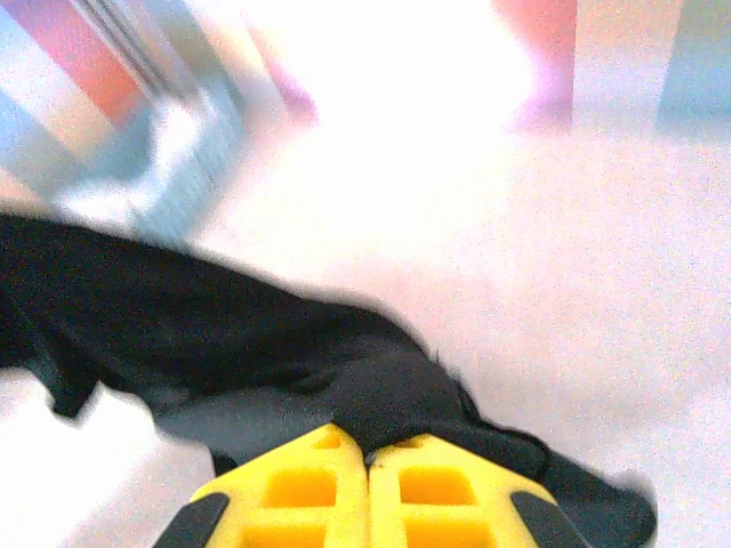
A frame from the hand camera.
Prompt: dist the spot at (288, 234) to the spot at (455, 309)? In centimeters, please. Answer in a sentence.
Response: The segment joining the spot at (288, 234) and the spot at (455, 309) has a length of 25.4 cm.

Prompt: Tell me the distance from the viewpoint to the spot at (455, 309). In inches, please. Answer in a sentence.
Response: The estimated depth of the spot at (455, 309) from the camera is 17.9 in.

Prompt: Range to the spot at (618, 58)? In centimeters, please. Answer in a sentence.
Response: Along the camera's viewing axis, the spot at (618, 58) is 45.9 cm out.

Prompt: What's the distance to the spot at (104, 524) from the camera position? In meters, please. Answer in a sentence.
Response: The estimated depth of the spot at (104, 524) from the camera is 0.452 m.

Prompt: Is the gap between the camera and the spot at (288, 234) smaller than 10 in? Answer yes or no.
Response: no

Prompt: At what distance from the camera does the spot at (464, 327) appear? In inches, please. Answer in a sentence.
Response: The camera is separated from the spot at (464, 327) by 17.3 in.

